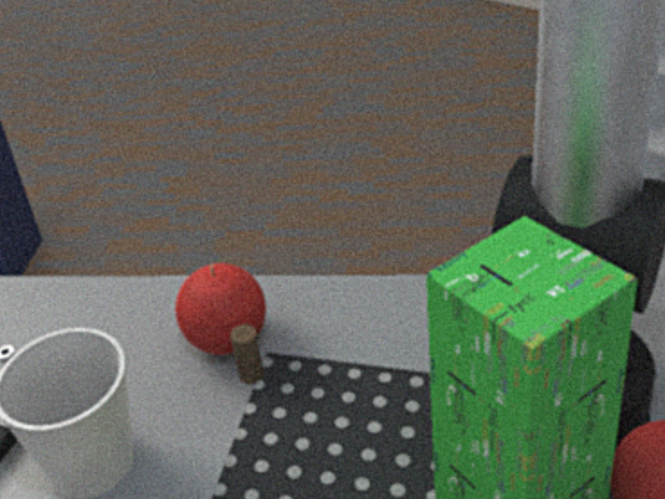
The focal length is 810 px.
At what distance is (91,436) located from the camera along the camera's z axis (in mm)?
528

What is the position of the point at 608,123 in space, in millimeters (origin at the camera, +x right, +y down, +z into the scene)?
(145, -69, 446)

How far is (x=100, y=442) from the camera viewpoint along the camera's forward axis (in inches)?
21.17

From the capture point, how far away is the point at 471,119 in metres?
2.683

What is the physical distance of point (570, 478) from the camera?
46.4 cm

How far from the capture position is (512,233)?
43.8cm

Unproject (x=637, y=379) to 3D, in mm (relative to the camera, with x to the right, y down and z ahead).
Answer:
(197, 82, 573)

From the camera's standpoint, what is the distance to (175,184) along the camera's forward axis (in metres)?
2.536

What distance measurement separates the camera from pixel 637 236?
18.81 inches

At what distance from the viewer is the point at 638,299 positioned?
0.492m
